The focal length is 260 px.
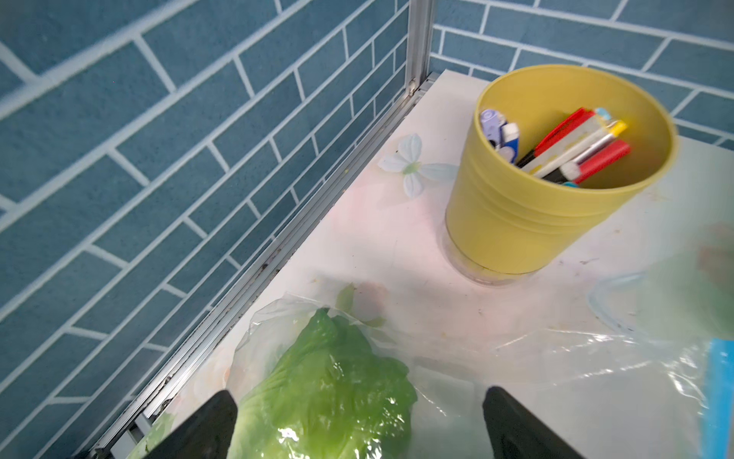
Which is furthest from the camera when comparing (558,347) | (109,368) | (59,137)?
(109,368)

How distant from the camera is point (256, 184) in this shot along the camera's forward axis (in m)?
0.321

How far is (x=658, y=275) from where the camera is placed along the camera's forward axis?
0.267 m

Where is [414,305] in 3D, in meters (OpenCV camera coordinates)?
(0.060, 0.061, 0.278)

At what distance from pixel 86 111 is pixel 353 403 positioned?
10.07 inches

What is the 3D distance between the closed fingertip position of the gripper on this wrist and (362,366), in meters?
0.087

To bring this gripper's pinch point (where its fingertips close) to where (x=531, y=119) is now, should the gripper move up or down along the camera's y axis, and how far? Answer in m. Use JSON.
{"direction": "up", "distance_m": 0.151}

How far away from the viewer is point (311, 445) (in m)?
0.149

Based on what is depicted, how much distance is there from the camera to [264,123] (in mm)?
292

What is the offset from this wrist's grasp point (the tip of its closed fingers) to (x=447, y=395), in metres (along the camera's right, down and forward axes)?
(0.082, 0.079, 0.143)

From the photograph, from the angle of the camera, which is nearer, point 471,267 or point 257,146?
point 471,267

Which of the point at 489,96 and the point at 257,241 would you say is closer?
the point at 489,96

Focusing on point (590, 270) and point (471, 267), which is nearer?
point (471, 267)

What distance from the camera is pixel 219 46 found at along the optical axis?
223 mm

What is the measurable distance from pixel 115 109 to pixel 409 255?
28.4 cm

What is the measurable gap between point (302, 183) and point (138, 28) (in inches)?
8.99

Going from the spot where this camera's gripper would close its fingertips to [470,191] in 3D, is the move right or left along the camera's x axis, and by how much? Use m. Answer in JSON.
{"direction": "right", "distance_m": 0.086}

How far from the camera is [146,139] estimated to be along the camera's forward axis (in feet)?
0.684

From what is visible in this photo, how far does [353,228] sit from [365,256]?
4.2cm

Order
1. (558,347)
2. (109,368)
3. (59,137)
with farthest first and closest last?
(109,368)
(558,347)
(59,137)

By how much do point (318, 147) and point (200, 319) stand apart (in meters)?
0.278

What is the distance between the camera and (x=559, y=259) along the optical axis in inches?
11.20

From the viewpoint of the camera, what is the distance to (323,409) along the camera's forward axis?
0.160 meters

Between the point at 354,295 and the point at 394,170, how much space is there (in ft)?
0.589

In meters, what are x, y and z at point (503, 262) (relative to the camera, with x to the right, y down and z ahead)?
(0.124, 0.013, 0.220)

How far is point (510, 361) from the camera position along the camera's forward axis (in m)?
0.245

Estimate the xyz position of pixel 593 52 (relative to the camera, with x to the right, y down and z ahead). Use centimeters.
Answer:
(31.2, -24.1, 34.3)
